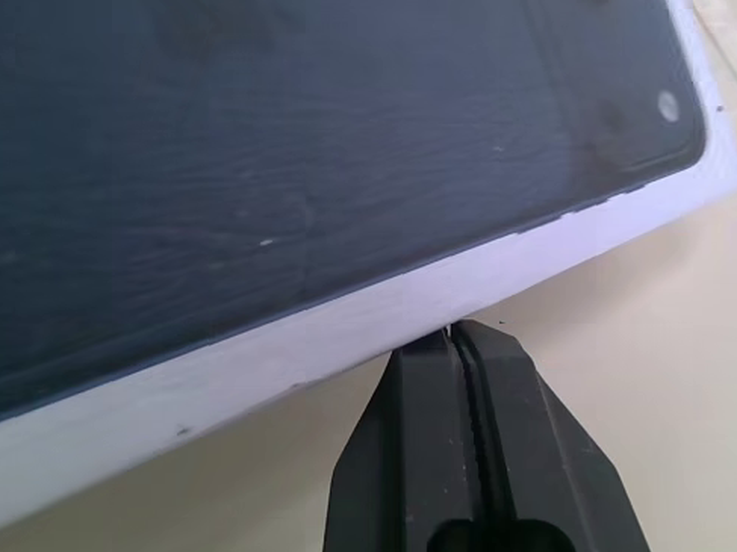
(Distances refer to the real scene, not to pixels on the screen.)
the spot at [430, 301] distance from the spot at [267, 109] = 3.4 cm
the spot at [208, 298] distance from viewpoint = 7.4 cm
dist the spot at [250, 183] to the spot at [208, 298] = 1.6 cm
the spot at [351, 164] depth from viewpoint = 8.4 cm
the spot at [267, 109] range from camera = 8.0 cm
the spot at [430, 301] range from camera = 8.4 cm
the spot at [250, 183] distance to camera = 7.7 cm
the spot at [339, 280] camera depth = 7.9 cm
